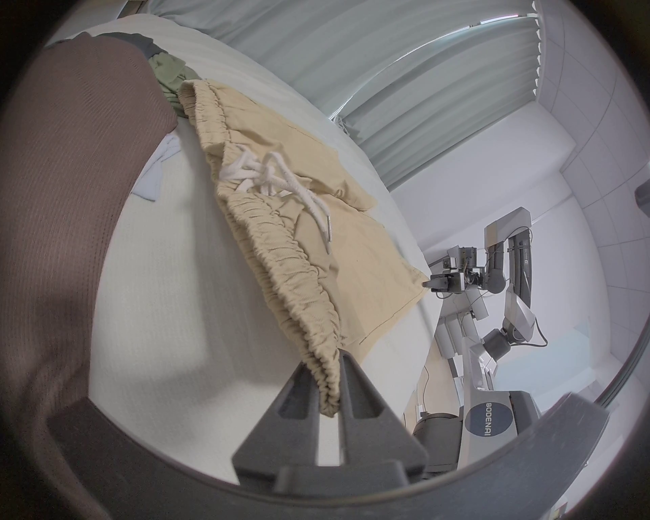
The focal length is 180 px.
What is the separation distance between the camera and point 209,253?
11.5 centimetres

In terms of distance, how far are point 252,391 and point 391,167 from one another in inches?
85.54

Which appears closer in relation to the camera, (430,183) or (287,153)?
(287,153)

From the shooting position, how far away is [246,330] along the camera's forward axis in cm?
11.1

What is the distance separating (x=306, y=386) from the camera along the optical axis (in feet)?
0.200

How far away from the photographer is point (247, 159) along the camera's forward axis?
0.396 feet

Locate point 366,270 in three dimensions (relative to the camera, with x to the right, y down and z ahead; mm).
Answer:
(67, 17, 274)

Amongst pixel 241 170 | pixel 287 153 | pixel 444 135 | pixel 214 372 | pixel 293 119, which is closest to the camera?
pixel 214 372

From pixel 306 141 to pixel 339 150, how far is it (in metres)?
0.335

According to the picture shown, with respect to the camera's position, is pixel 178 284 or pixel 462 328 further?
pixel 462 328

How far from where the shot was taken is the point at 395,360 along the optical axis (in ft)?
0.778

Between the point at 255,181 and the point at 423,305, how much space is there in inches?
22.34

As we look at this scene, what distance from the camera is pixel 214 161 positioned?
123 mm

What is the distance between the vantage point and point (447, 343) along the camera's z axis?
1.974 m

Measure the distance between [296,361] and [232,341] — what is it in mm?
53

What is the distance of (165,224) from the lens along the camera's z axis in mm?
96

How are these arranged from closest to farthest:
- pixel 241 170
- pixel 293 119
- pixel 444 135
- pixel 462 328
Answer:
1. pixel 241 170
2. pixel 293 119
3. pixel 444 135
4. pixel 462 328

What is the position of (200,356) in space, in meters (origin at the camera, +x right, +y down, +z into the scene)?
(-0.073, 0.057, 0.081)

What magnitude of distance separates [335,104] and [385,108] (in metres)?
0.428

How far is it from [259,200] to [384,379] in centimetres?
24.8

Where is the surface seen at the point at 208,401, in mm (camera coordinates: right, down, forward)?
(-67, 81, 71)

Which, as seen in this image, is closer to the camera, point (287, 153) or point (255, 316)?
point (255, 316)

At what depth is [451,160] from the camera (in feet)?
5.473
